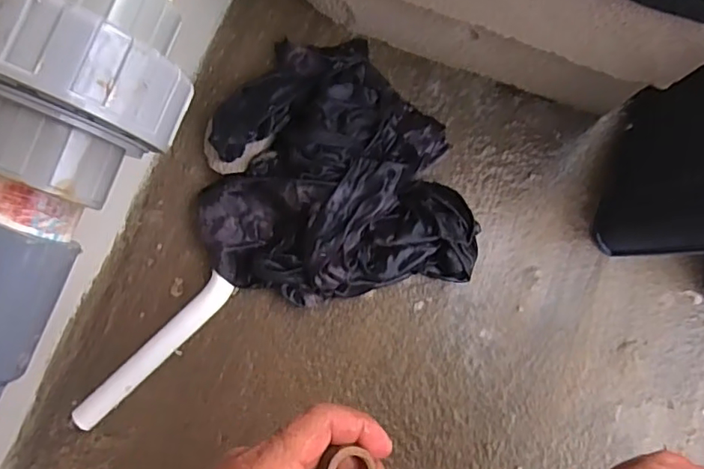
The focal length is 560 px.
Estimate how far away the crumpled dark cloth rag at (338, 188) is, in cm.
44.5
